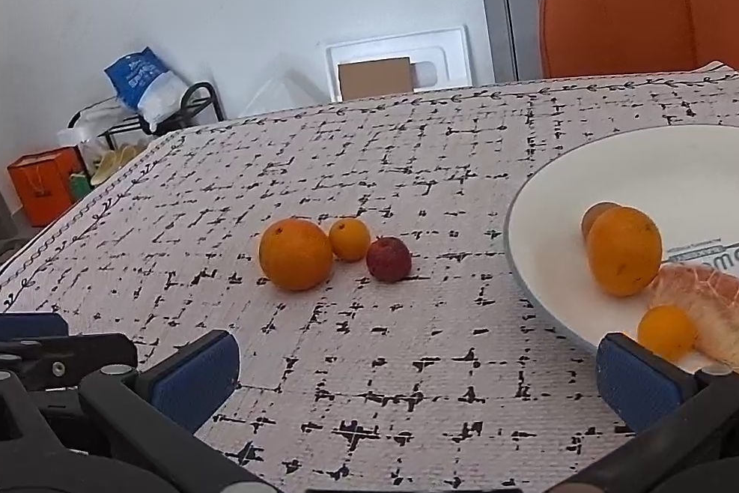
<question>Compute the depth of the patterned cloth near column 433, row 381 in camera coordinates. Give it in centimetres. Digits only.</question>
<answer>23.0</answer>
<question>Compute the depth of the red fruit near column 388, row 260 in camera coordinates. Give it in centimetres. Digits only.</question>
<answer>29.2</answer>
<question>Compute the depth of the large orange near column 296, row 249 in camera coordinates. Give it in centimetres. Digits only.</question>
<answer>29.4</answer>
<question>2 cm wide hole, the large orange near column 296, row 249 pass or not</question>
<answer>no</answer>
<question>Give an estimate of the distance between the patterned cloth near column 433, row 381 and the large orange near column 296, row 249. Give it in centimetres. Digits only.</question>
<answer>10.8</answer>
